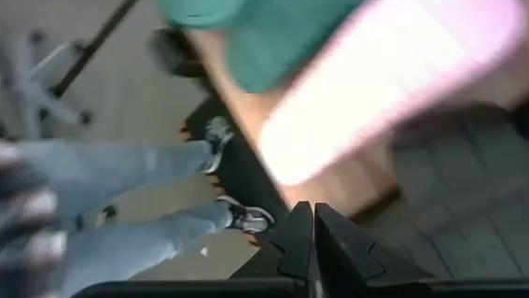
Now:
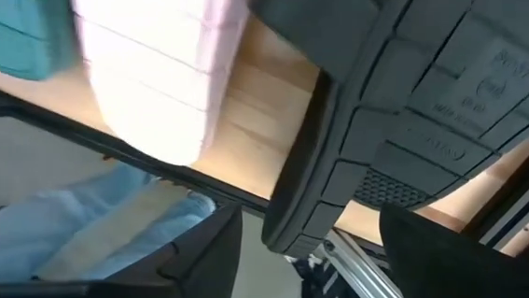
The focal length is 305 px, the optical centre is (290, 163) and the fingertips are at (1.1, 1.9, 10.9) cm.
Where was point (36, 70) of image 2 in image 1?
[253, 88]
